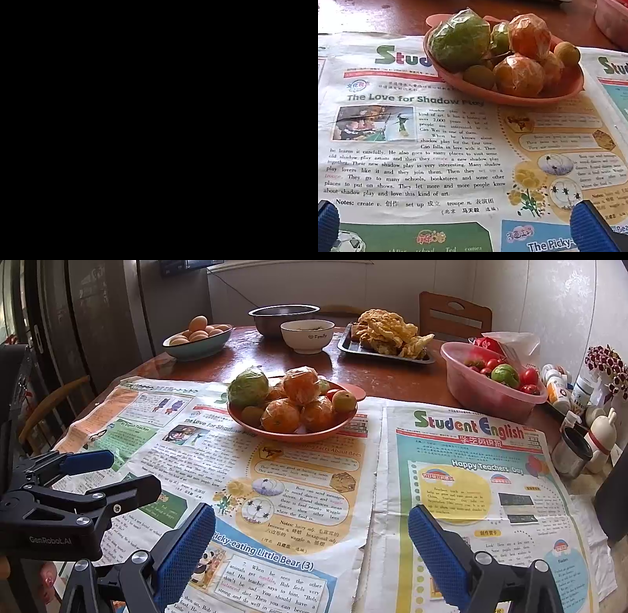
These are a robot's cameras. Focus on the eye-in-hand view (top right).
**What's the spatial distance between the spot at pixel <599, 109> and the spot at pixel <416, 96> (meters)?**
About 0.184 meters

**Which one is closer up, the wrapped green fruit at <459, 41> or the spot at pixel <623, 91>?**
The wrapped green fruit at <459, 41>

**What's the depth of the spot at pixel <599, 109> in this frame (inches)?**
About 11.0 inches

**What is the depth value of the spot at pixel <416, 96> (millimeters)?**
About 233 millimeters

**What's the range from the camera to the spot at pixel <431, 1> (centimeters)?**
About 38.7 centimeters

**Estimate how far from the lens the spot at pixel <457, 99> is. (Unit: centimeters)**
About 24.2 centimeters

